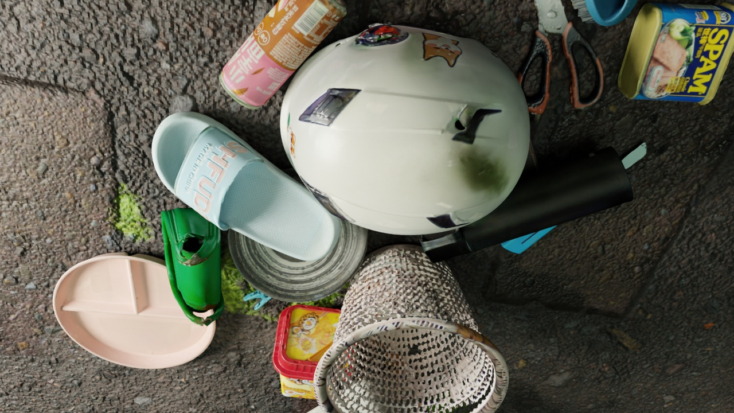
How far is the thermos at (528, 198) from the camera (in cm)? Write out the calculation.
Edges: (421, 243), (627, 172)
Physical size across the line of sight ≈ 25.8 cm
Size in pixels = √((627 - 421)² + (243 - 172)²) = 218 px
Focal length ≈ 530 px
Distance = focal length · physical size / size in pixels = 530 · 25.8 / 218 = 62.7 cm
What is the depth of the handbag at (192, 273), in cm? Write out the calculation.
Edges: (188, 208), (201, 324)
Physical size across the line of sight ≈ 14.8 cm
Size in pixels = √((201 - 188)² + (324 - 208)²) = 117 px
Distance = focal length · physical size / size in pixels = 530 · 14.8 / 117 = 67.0 cm
